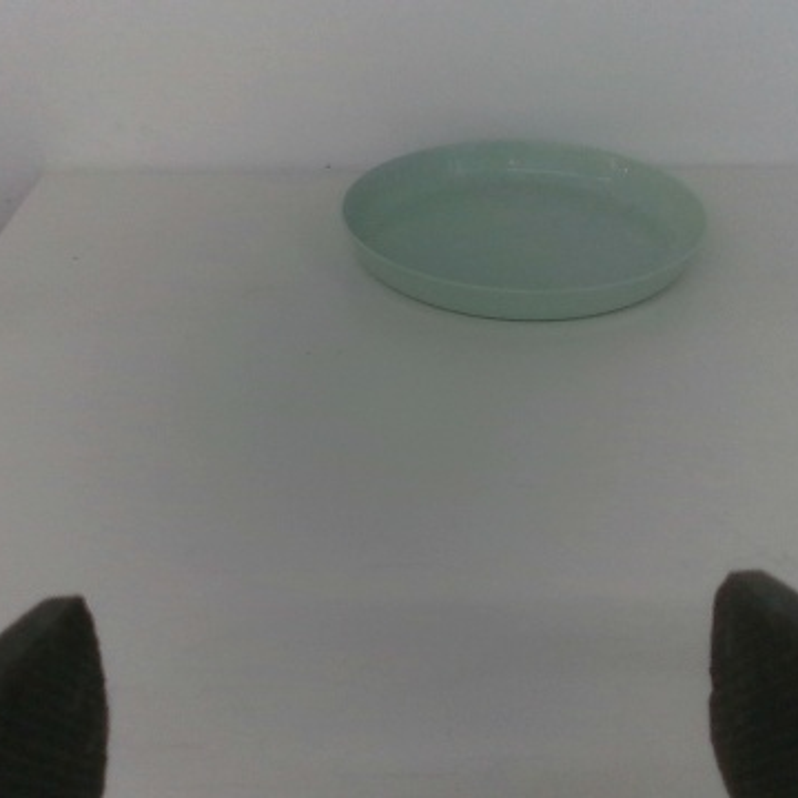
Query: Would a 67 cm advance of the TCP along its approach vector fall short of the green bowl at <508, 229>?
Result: nope
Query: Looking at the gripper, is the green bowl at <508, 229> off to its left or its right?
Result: That's right.
